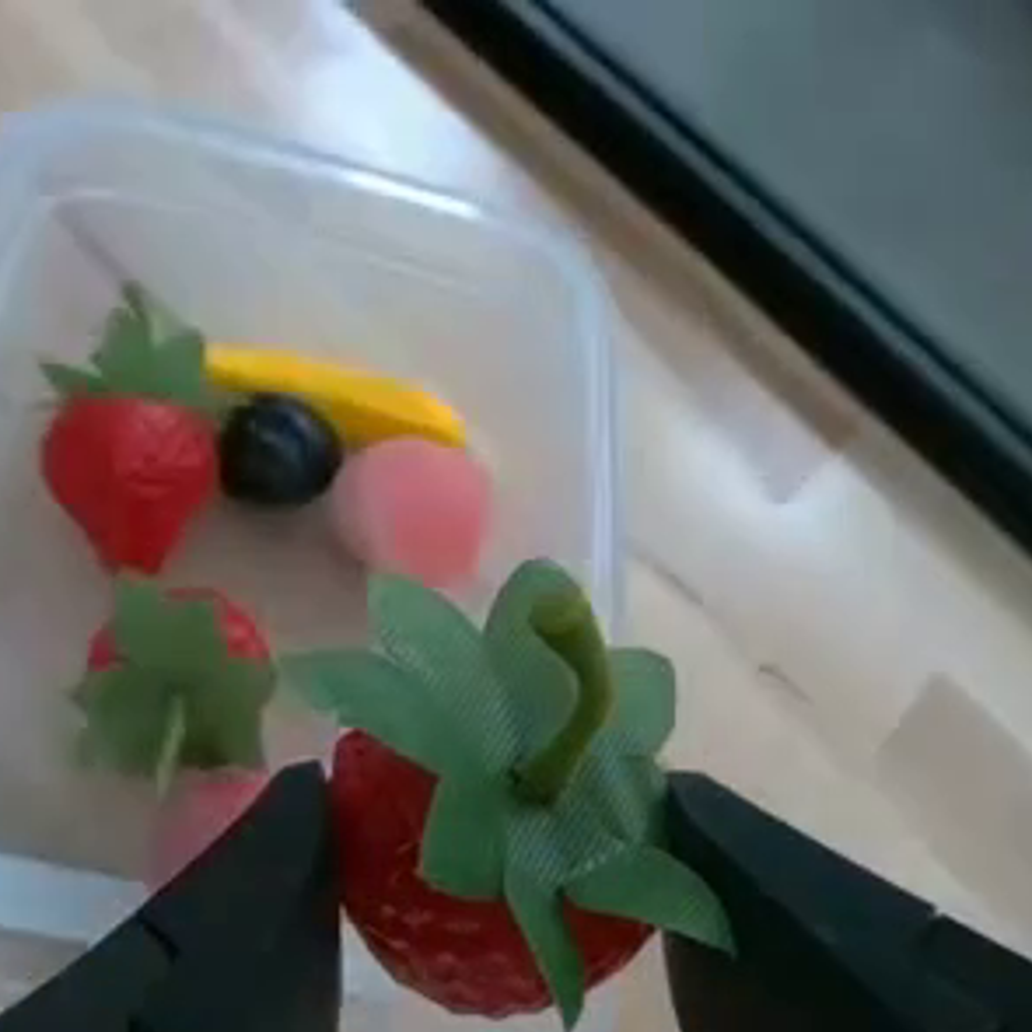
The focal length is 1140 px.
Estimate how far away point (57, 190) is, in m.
0.211
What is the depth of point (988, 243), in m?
1.827
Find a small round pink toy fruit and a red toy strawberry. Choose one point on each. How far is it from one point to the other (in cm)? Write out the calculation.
Small round pink toy fruit: at (411, 495), depth ≈ 22.1 cm
Red toy strawberry: at (131, 474), depth ≈ 20.5 cm
Difference in the image plane ≈ 5.0 cm
Depth difference = 22.1 - 20.5 = 1.6 cm
Total distance = √(difference in the image plane² + depth difference²) = √(5.0² + 1.6²) = 5.2 cm
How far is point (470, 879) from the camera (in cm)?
9.1
